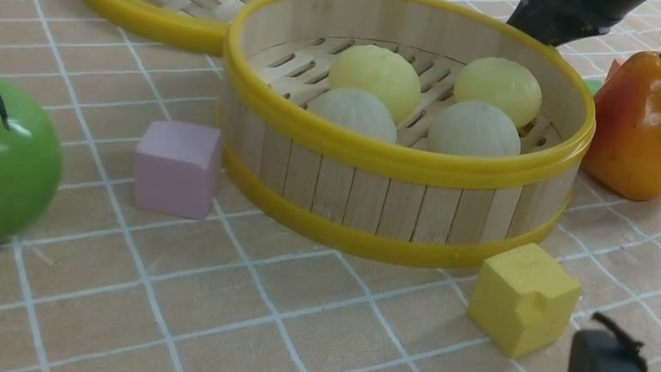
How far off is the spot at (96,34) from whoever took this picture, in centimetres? 54.7 centimetres
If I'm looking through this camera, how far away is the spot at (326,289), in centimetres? 37.0 centimetres
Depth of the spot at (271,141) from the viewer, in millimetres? 391 millimetres
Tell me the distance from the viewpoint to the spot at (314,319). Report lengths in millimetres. 351 millimetres
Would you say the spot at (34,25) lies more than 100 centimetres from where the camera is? nope
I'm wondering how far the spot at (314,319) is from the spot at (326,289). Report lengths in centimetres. 2.2 centimetres
